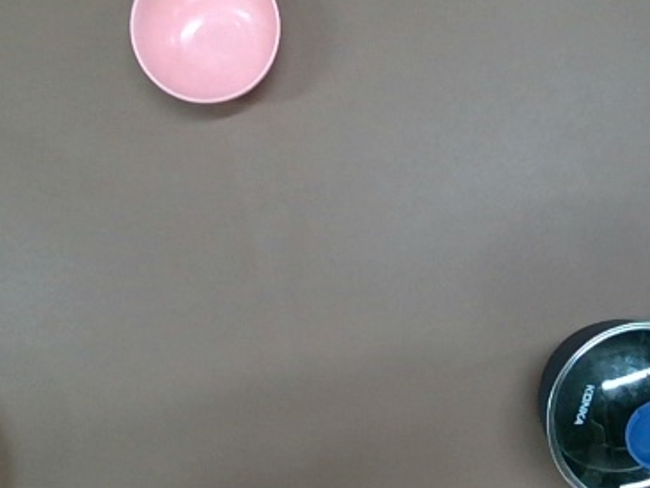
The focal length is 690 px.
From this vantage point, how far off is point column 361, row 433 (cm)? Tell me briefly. About 67.2 centimetres.
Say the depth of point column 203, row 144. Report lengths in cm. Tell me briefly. 69.7 centimetres.
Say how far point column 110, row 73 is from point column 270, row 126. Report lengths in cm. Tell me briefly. ~16.7 centimetres
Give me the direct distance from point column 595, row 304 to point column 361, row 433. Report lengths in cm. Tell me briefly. Close to 26.3 centimetres.
